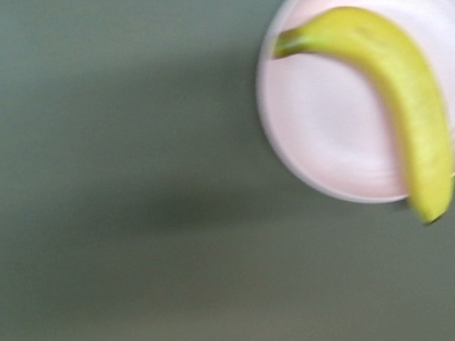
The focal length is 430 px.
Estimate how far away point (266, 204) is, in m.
0.412
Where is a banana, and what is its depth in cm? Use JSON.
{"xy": [355, 36], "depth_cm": 31.2}
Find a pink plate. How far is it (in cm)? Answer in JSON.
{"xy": [323, 116], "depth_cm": 36.8}
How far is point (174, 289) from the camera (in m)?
0.460
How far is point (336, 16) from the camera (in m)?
0.312
